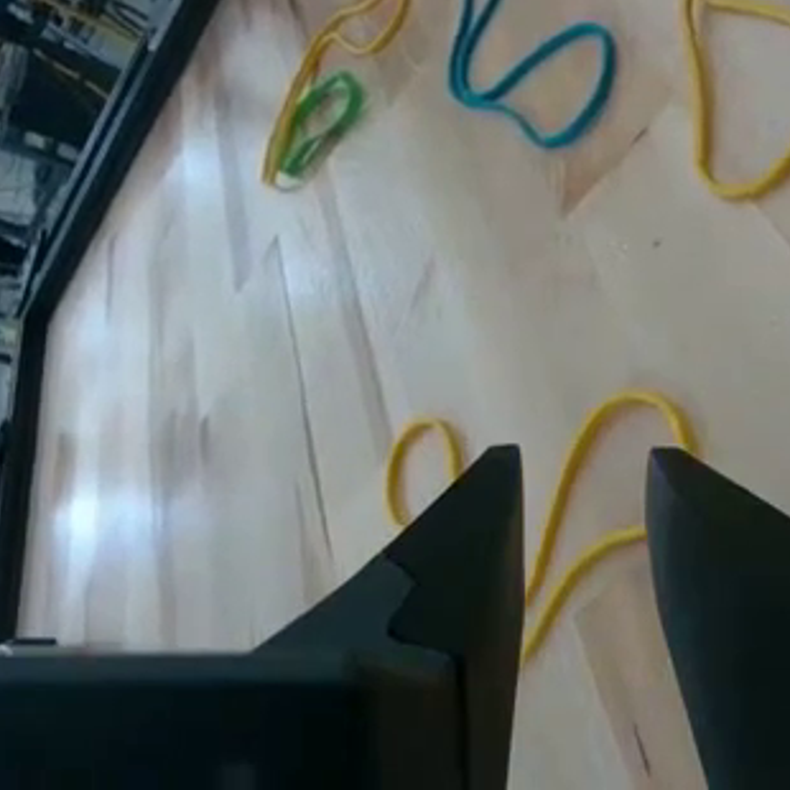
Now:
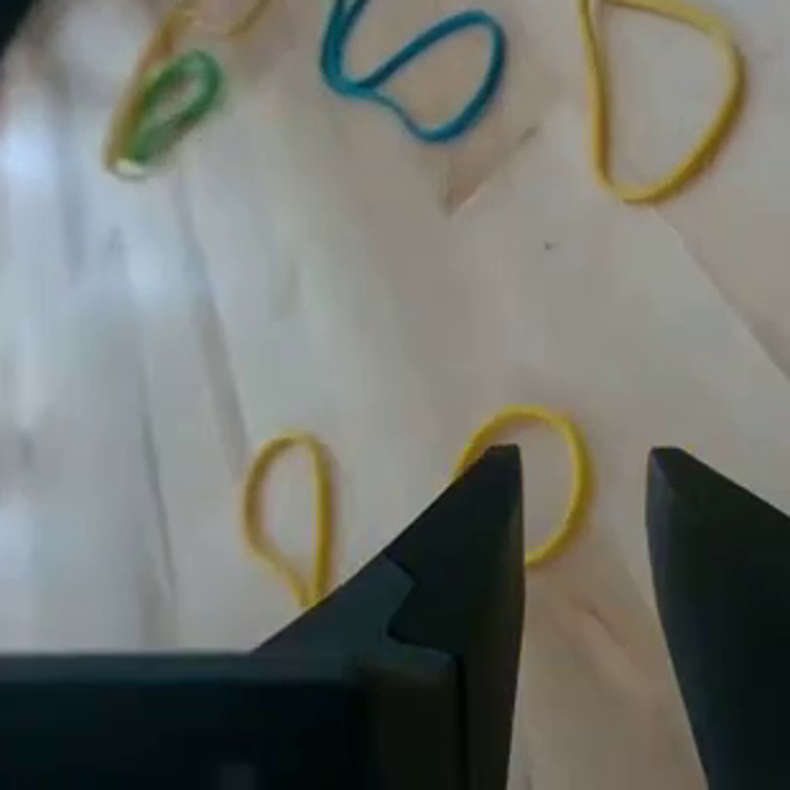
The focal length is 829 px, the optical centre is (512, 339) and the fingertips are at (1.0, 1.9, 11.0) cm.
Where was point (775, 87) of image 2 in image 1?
out of view
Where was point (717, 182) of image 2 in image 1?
out of view
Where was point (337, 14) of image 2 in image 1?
[464, 31]
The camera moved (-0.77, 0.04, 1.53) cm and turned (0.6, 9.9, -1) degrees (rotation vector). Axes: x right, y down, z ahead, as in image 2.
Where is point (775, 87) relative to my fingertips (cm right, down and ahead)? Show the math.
In image 1: out of view, so can't triangulate
Depth by eye ≈ 15.8 cm
Right of the camera = (x - centre x) × depth / focal length = (775 - 512) × 15.8 / 829 = 5.0 cm
Down from the camera = (y - centre y) × depth / focal length = (87 - 339) × 15.8 / 829 = -4.8 cm
From the fingertips = (right, down, depth) - fingertips = (5.0, -4.8, 15.8) - (1.0, 1.9, 11.0) = (4.0, -6.7, 4.8) cm
Between the fingers? no
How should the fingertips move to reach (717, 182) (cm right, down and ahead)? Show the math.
In image 1: out of view, so can't triangulate
Depth by eye ≈ 16.1 cm
Right of the camera = (x - centre x) × depth / focal length = (717 - 512) × 16.1 / 829 = 4.0 cm
Down from the camera = (y - centre y) × depth / focal length = (182 - 339) × 16.1 / 829 = -3.0 cm
From the fingertips = (right, down, depth) - fingertips = (4.0, -3.0, 16.1) - (1.0, 1.9, 11.0) = (3.0, -4.9, 5.1) cm
Between the fingers? no
